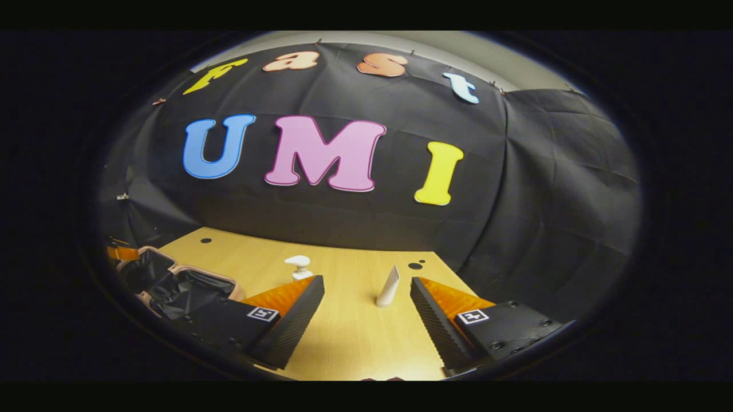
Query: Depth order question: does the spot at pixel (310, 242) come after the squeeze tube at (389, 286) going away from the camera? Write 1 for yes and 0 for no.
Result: 1
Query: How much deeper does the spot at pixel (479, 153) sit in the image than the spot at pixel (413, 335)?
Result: 28.8 centimetres, approximately.
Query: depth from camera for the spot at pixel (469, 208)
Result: Roughly 72.4 centimetres from the viewpoint.
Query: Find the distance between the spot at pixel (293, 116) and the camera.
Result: The depth is 46.4 centimetres.
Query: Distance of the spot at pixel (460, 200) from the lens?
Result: About 69.6 centimetres.
